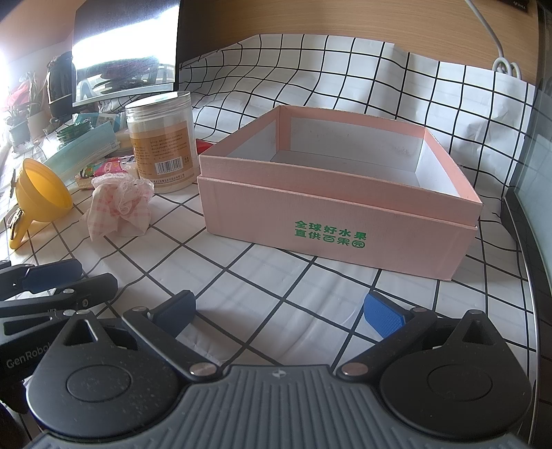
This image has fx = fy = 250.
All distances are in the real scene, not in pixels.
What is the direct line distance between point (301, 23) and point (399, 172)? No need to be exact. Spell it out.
thirty-one centimetres

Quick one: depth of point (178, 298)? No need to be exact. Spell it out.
eleven centimetres

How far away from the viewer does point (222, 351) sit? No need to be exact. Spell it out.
thirteen centimetres

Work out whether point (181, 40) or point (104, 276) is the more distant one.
point (181, 40)

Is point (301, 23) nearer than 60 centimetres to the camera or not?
yes

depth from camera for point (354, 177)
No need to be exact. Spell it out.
fourteen centimetres

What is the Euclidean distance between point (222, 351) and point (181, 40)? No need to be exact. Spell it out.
forty-seven centimetres

